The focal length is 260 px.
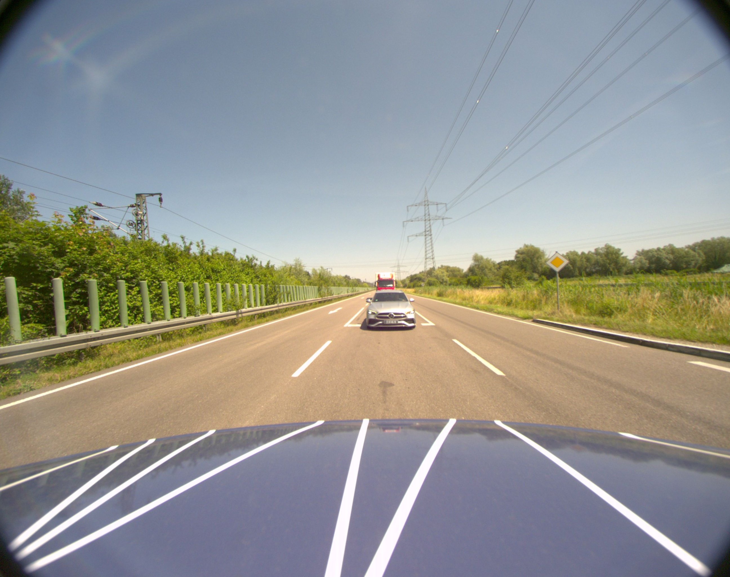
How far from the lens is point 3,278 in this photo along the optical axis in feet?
23.7

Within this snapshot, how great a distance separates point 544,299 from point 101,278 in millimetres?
19915

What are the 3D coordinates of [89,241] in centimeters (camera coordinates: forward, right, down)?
(829, -896, -162)

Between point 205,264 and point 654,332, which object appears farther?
point 205,264

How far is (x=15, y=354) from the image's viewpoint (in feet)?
15.0

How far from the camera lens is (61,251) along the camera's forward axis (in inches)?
314

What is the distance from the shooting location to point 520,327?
9887 millimetres

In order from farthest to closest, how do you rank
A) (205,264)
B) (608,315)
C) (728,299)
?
(205,264), (608,315), (728,299)

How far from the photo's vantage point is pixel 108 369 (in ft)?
18.4

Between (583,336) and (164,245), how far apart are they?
55.1 ft

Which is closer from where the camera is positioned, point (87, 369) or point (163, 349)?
point (87, 369)

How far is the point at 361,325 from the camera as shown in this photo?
11.5 m

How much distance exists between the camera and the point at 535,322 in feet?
33.8

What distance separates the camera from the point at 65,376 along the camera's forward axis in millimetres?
5152

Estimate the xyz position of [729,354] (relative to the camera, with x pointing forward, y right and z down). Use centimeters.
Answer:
(518, 734, 127)

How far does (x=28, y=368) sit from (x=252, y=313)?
7977 mm

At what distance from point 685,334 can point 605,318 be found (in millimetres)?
4284

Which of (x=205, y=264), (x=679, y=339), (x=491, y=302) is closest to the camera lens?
(x=679, y=339)

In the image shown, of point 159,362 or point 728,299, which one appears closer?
point 159,362

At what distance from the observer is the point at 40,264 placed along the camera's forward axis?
741cm

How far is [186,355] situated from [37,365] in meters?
2.50

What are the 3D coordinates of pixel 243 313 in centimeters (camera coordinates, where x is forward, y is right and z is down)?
(1175, -563, 101)

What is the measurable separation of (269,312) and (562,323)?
535 inches
